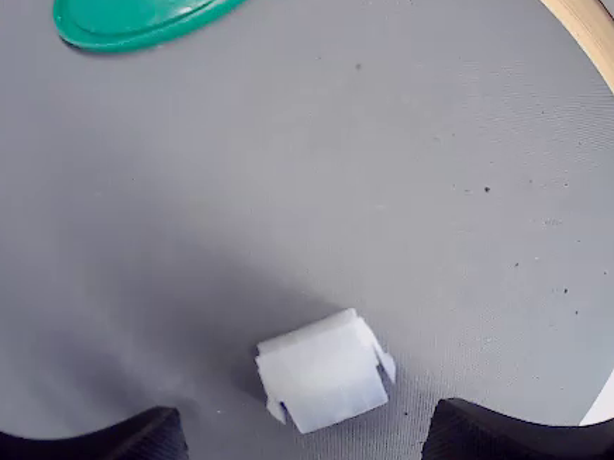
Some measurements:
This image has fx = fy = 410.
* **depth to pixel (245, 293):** 9.0 cm
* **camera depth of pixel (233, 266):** 9.0 cm
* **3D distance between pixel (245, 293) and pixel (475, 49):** 9.2 cm
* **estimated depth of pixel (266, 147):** 9.0 cm
